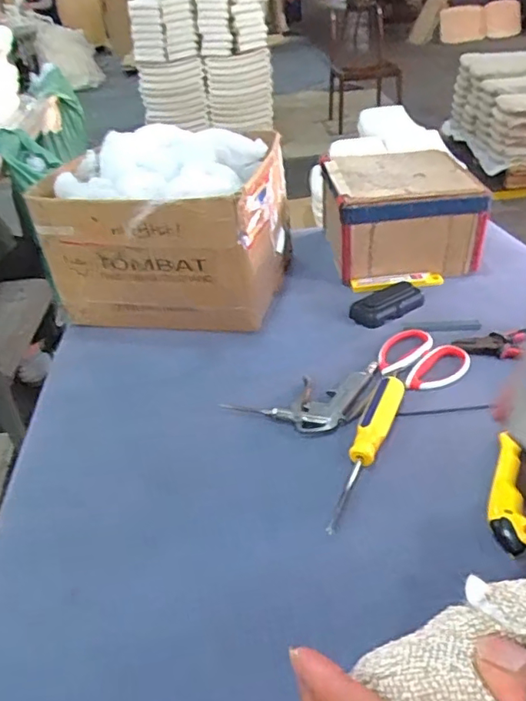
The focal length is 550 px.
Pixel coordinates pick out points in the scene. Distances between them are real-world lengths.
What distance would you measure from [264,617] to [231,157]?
1.937 ft

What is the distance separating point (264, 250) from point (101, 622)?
0.483 metres

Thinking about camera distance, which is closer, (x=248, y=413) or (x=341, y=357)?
(x=248, y=413)

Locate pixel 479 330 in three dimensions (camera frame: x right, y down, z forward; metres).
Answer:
(0.280, -0.026, 0.712)

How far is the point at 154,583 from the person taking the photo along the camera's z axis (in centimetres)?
46.6

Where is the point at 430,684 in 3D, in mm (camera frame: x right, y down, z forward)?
(58, 115, 189)

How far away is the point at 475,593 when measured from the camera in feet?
0.685

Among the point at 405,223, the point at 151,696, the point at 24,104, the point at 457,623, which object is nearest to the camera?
the point at 457,623

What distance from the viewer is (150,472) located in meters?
0.560

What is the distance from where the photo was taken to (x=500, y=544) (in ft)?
1.526

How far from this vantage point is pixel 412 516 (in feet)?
1.628

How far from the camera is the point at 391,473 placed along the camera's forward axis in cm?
53.8

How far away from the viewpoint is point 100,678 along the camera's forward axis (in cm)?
40.8

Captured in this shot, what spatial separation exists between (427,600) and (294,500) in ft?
0.474

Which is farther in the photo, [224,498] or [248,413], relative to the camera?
[248,413]

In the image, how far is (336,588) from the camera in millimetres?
452

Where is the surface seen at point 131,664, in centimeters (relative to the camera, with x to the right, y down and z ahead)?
(-9.9, 23.7, 41.5)

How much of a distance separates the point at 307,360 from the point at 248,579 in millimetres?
294

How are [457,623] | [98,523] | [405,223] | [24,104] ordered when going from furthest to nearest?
[24,104] → [405,223] → [98,523] → [457,623]

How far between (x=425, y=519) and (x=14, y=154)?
188.6 cm

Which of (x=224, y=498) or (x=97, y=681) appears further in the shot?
(x=224, y=498)

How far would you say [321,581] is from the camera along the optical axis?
45.7 cm

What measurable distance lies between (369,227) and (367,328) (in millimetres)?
147
